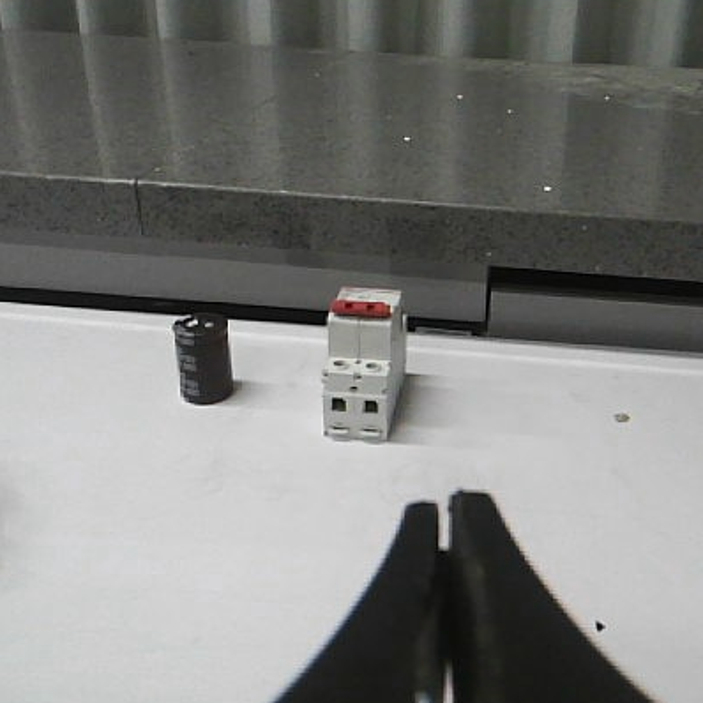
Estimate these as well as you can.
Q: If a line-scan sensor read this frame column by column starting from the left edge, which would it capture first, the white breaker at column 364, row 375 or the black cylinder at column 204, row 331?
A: the black cylinder
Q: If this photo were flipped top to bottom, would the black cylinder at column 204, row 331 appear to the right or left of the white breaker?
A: left
